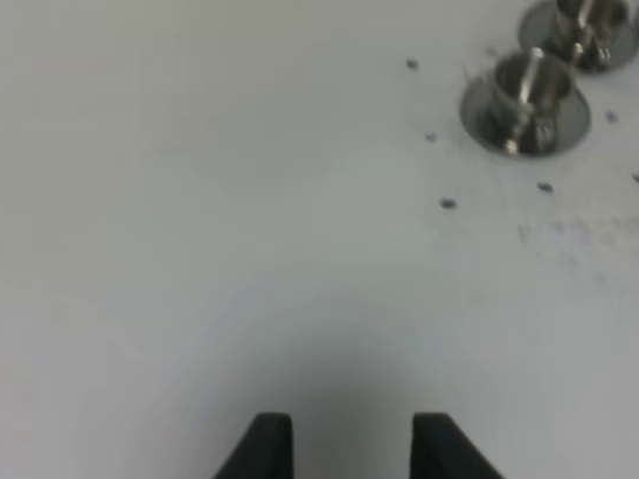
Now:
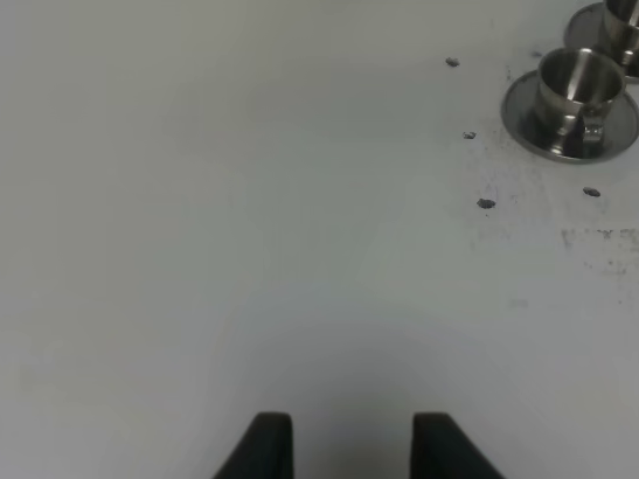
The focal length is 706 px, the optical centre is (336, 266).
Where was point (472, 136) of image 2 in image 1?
[433, 136]
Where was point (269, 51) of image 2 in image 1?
[235, 59]
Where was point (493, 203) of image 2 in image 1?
[455, 202]
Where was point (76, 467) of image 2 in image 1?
[81, 475]
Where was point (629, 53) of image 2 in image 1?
[579, 47]
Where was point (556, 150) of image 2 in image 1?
[512, 146]
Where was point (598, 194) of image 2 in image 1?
[551, 188]
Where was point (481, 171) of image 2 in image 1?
[443, 171]
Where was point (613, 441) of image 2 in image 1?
[570, 421]
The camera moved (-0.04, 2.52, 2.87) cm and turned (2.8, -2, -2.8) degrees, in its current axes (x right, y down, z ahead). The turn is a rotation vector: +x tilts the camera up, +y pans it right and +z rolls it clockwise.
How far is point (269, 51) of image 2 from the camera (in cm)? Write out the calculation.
Same point in image 1: (235, 59)
Lens distortion: small
Without the rotation = (235, 59) rotated by (-2.8, 2, 2.8) degrees = (270, 93)
Parallax in y = 93 - 51 = 42 px
Pixels from centre = 93 - 266 = -173 px
Depth = (focal length · move down - pixels from centre · move ahead) / parallax = (706 · 2.52 - (-173) · 2.87) / 42 = (1779.12 - (-496.51)) / 42 = 2275.63 / 42 = 54.2 cm
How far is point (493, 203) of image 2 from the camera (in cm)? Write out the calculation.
Same point in image 1: (455, 202)
Lens distortion: small
Without the rotation = (455, 202) rotated by (-2.8, 2, 2.8) degrees = (482, 243)
Parallax in y = 243 - 203 = 40 px
Pixels from centre = 243 - 266 = -23 px
Depth = (focal length · move down - pixels from centre · move ahead) / parallax = (706 · 2.52 - (-23) · 2.87) / 40 = (1779.12 - (-66.01)) / 40 = 1845.13 / 40 = 46.1 cm
